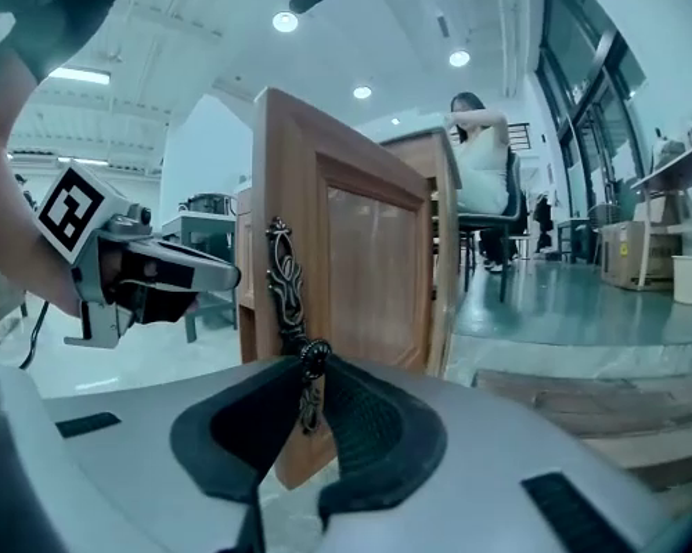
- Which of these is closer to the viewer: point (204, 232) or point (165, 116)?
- Point (204, 232).
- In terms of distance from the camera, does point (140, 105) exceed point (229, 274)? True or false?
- True.
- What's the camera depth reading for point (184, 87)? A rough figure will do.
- About 5ft.
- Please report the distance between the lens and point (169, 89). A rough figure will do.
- About 5ft.
